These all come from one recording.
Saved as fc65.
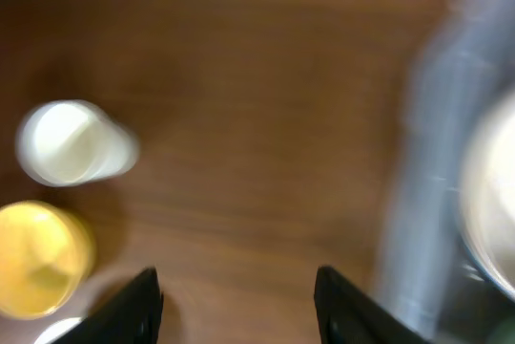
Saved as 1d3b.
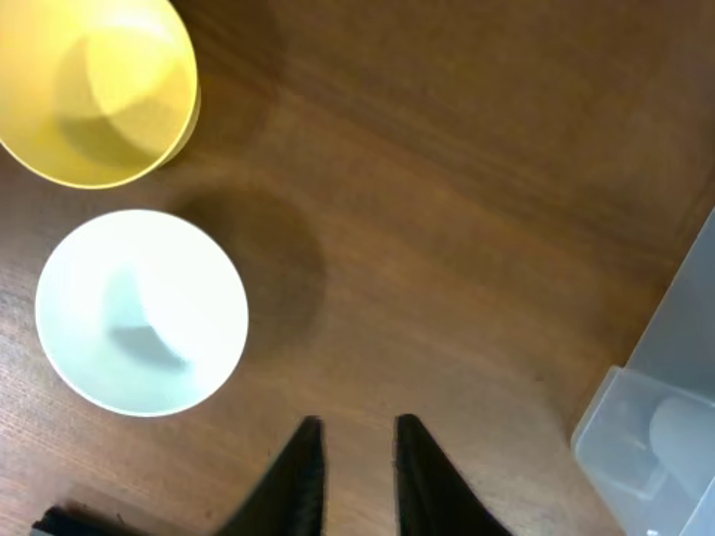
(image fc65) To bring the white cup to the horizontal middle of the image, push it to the right.
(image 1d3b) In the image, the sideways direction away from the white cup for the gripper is right.
